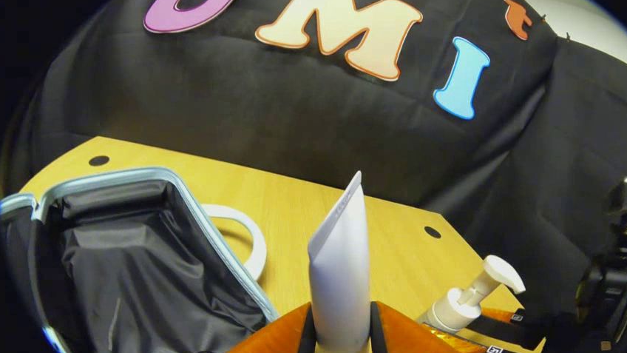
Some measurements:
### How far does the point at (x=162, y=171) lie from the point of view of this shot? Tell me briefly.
It's roughly 0.305 meters from the lens.

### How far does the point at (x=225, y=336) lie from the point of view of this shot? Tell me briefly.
It's roughly 0.168 meters from the lens.

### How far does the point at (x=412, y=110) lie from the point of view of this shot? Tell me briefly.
It's roughly 0.557 meters from the lens.

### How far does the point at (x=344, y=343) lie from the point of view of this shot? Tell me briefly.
It's roughly 0.091 meters from the lens.

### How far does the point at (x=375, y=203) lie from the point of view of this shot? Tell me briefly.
It's roughly 0.639 meters from the lens.

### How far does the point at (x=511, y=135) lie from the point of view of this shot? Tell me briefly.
It's roughly 0.615 meters from the lens.

